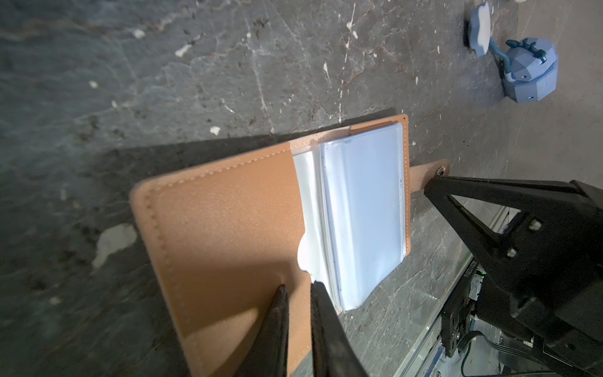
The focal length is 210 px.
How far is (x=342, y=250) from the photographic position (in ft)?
0.40

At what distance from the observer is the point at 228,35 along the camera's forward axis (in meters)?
0.08

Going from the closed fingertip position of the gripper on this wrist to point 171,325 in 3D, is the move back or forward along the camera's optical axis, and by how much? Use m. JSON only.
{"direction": "back", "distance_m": 0.018}

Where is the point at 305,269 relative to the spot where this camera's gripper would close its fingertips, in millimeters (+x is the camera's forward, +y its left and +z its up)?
(12, -3, 8)

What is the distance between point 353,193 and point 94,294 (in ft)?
0.37

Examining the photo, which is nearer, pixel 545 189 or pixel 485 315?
pixel 545 189

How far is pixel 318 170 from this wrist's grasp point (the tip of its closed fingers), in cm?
5.7

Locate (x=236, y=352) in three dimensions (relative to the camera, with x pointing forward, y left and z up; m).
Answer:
(0.083, 0.026, -0.064)

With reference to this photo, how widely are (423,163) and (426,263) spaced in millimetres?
101

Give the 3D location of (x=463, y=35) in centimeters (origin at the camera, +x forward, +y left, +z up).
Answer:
(22.7, -17.5, 14.5)

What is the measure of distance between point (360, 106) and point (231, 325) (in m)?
0.12

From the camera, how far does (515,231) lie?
0.449 ft

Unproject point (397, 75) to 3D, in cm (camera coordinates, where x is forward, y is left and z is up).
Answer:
(15.3, -7.0, 7.0)

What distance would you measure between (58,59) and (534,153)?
0.69 m

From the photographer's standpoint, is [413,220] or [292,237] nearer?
[292,237]

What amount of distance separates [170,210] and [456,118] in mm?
283

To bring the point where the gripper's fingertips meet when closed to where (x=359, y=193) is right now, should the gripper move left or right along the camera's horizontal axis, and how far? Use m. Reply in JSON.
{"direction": "right", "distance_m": 0.036}

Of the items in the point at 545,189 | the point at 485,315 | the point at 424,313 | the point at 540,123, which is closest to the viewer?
the point at 545,189

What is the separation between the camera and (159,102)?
2.69 inches

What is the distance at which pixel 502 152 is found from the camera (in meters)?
0.40

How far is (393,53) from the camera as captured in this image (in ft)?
0.48

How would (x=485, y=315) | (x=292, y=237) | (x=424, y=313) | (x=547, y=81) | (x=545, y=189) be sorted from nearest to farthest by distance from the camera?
1. (x=292, y=237)
2. (x=545, y=189)
3. (x=424, y=313)
4. (x=485, y=315)
5. (x=547, y=81)

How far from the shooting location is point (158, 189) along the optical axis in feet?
0.21

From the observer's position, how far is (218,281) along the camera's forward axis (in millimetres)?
76

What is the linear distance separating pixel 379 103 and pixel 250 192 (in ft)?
0.35

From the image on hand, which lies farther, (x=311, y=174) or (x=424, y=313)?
(x=424, y=313)

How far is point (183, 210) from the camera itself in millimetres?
68
